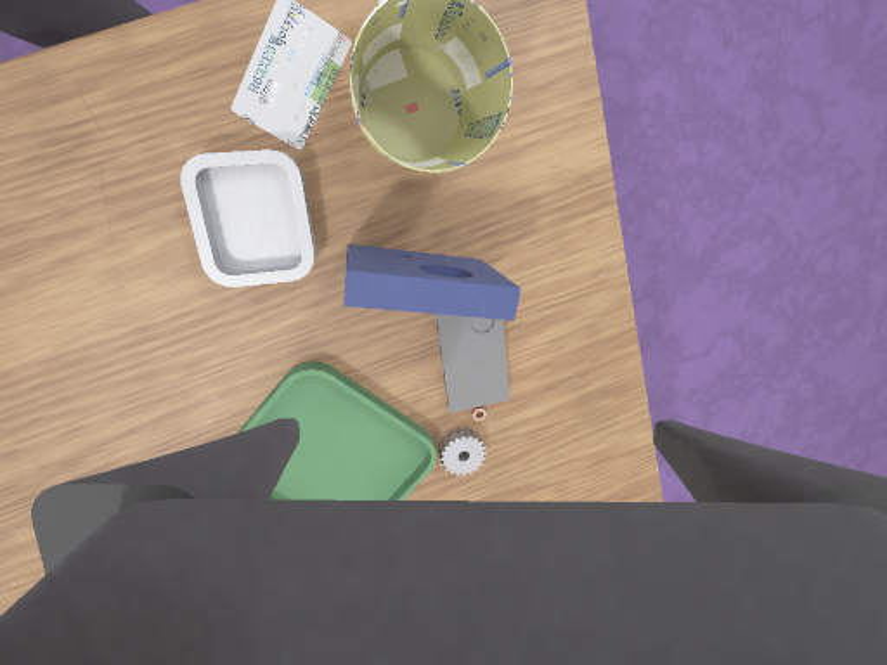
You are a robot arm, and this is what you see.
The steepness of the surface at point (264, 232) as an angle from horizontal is 0°.
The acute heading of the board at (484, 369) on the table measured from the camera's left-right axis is 83°.
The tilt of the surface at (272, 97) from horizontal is 0°.
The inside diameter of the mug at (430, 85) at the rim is 0.091 m.
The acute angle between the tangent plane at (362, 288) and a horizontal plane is 0°.
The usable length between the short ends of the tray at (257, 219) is 0.077 m.
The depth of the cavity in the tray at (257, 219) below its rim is 0.017 m.
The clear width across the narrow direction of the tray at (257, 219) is 0.063 m.
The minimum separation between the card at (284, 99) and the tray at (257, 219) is 0.007 m.
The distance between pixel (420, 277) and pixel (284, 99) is 0.173 m.
